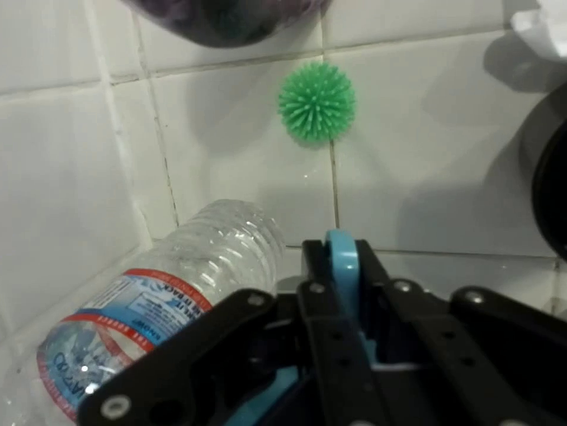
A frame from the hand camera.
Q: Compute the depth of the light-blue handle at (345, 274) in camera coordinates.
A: That's 15.0 cm.
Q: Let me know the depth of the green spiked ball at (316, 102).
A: 20.7 cm from the camera.
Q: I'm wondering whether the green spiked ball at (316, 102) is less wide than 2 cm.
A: Nope
